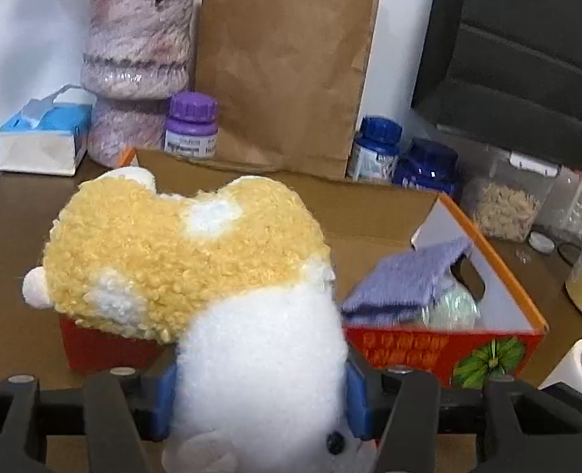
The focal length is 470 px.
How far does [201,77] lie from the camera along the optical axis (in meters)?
0.549

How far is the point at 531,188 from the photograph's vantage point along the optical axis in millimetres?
555

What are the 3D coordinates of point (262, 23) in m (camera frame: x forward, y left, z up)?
(0.502, 0.031, 0.248)

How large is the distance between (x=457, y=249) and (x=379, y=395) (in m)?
0.312

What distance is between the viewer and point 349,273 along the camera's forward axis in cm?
44.9

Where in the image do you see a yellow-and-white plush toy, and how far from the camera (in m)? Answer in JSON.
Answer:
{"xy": [198, 269], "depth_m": 0.130}

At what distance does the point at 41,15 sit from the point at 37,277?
594mm

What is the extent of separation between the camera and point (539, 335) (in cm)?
29.4

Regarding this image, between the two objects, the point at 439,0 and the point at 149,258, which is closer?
the point at 149,258

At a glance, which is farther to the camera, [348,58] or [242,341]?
[348,58]

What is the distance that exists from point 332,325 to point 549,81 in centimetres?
50.6

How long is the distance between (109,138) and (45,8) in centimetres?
24.8

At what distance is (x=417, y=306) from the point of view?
1.080 feet

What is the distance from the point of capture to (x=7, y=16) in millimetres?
543

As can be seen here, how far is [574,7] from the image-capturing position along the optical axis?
17.04 inches

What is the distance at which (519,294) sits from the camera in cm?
33.3

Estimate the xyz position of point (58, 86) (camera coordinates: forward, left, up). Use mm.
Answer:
(601, 340, 223)

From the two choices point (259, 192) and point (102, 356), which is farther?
point (102, 356)
